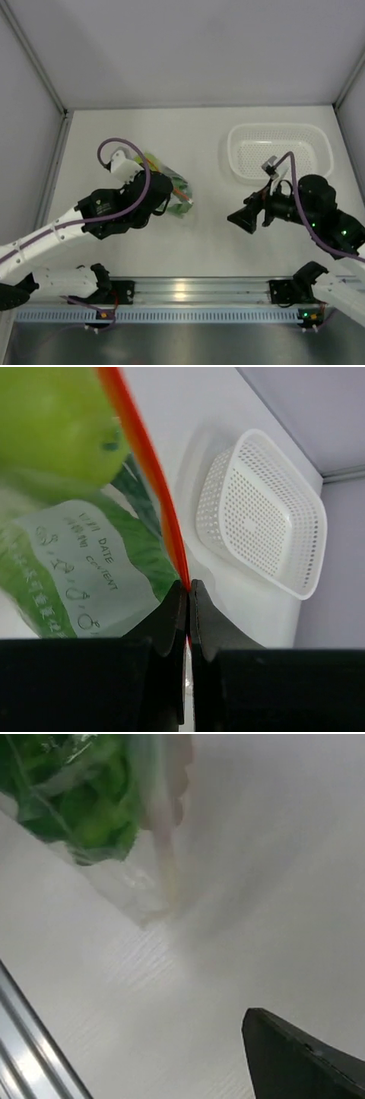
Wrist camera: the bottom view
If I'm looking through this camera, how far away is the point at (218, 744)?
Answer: 47 cm
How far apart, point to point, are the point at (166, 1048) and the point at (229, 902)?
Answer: 13 cm
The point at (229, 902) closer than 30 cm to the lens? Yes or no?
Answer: No
